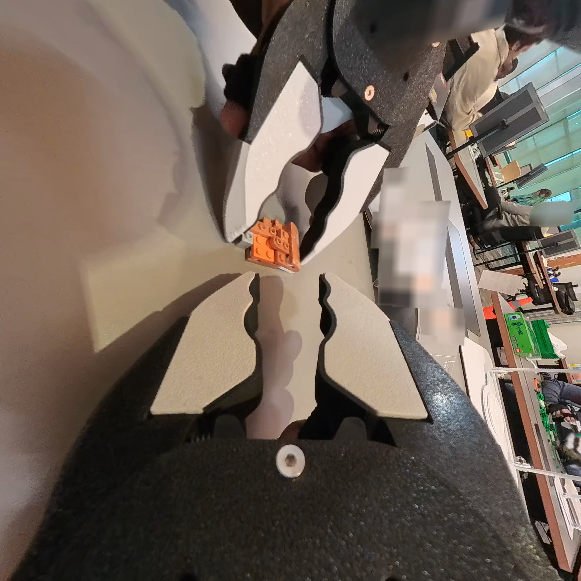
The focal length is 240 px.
I'd like the distance from the camera to the assembly seen at [272, 247]. Report lengths in centimeters. No need to be exact. 16 cm
am i right that the green box seen at [518, 333] is further from camera than the surface at [227, 305]
Reply YES or NO. YES
Which lies at the greater depth: the surface at [158, 531] or the surface at [297, 234]? The surface at [297, 234]
Would the surface at [153, 232] be more than 8 cm from the camera in this shot? Reply YES or NO. YES
For the surface at [545, 51] and the surface at [295, 501], whose distance to the camera is larger? The surface at [545, 51]
Give the depth of the surface at [526, 255] relative to the camera. Report lengths in centimeters. No need to be exact. 320 cm
how far the green box seen at [518, 333] from the assembly seen at [272, 247]
Report lengths in centimeters. No need to be exact. 172 cm
